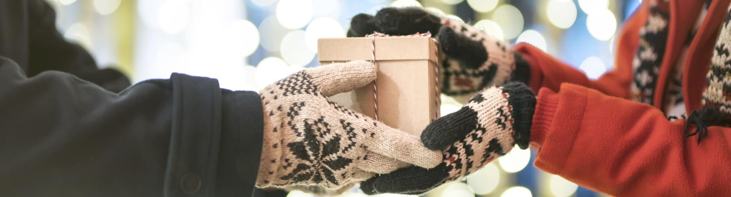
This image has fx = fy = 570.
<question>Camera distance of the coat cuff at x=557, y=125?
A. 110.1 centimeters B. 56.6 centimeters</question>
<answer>B. 56.6 centimeters</answer>
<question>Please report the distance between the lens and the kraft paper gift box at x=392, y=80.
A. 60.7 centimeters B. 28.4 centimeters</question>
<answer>A. 60.7 centimeters</answer>
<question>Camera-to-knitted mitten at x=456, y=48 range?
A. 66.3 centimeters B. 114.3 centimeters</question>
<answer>A. 66.3 centimeters</answer>
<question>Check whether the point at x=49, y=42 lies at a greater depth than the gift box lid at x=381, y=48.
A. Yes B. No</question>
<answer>A. Yes</answer>
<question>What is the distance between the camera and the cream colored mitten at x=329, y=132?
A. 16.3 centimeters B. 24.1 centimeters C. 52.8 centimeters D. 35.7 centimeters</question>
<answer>C. 52.8 centimeters</answer>
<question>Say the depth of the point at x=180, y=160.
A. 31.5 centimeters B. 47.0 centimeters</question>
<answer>B. 47.0 centimeters</answer>
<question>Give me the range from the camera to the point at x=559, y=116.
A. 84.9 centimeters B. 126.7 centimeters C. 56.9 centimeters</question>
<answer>C. 56.9 centimeters</answer>
